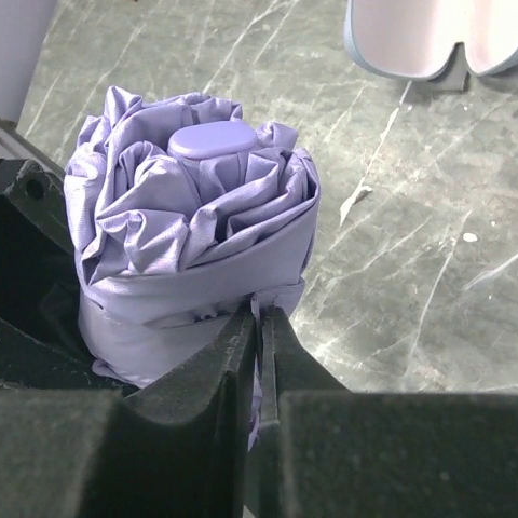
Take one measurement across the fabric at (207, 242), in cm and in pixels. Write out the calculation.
Physical size ≈ 6.1 cm
Edges: (71, 233), (311, 249)
Size in the image = √((311 − 71)² + (249 − 233)²) = 241 px
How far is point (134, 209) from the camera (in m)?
0.104
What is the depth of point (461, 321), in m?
0.287
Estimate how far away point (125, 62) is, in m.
0.497
